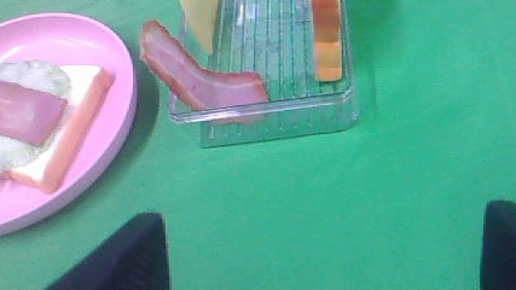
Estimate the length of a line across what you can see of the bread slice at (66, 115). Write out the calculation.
Actual size ≈ 10.8 cm
Edge pixels: (28, 185), (94, 66)
Apparent size = √((94 - 28)² + (185 - 66)²) = 136 px
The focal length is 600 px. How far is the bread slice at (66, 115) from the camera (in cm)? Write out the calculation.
Distance = focal length · actual size / apparent size = 600 · 10.8 / 136 = 47.6 cm
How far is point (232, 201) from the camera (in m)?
0.43
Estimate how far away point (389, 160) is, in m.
0.42
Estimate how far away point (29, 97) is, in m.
0.48
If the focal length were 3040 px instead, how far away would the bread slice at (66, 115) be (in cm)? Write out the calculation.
Distance = focal length · actual size / apparent size = 3040 · 10.8 / 136 = 241.4 cm
